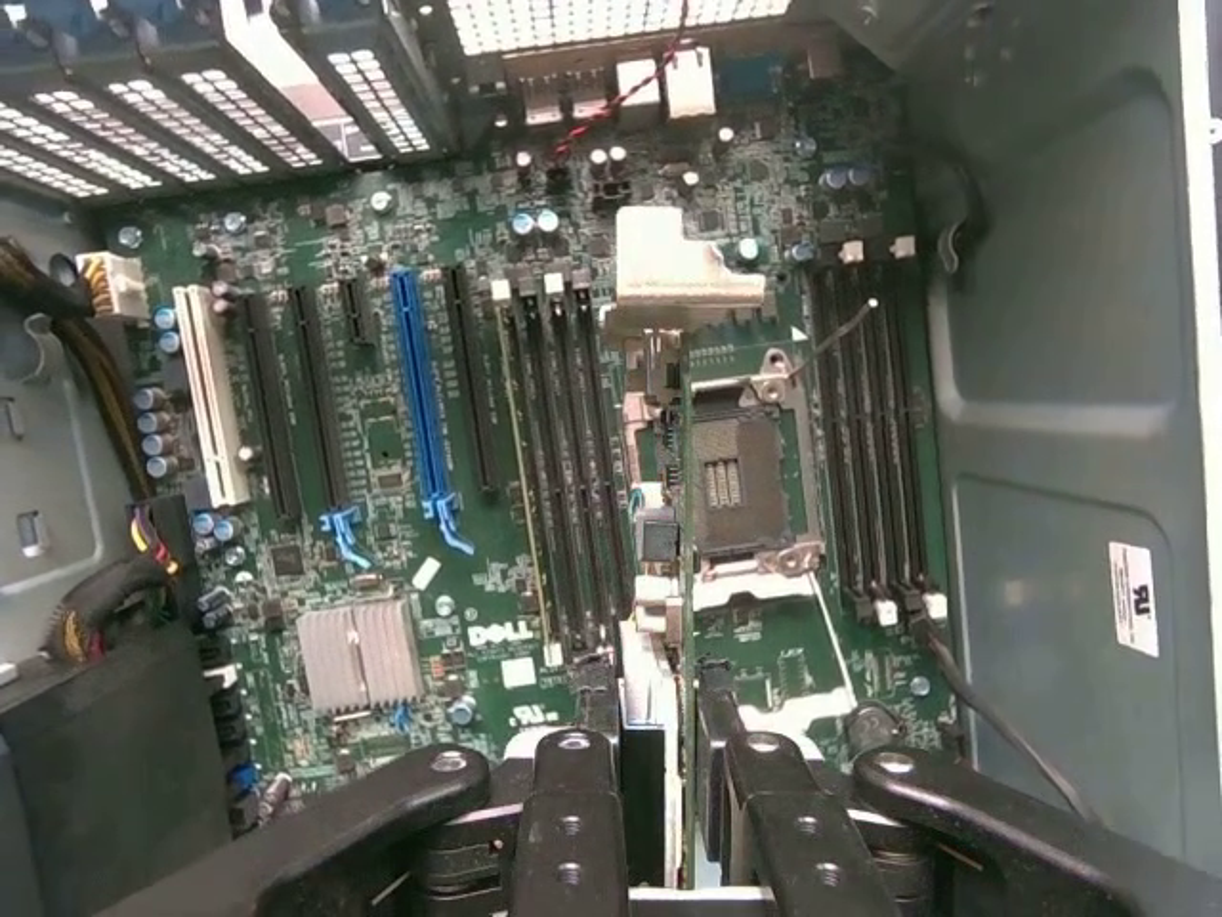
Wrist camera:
The z-distance from the camera to the silver heatsink is 30.5 cm.
The z-distance from the camera to the motherboard is 30.6 cm.
The silver heatsink measures 4.4 cm across.
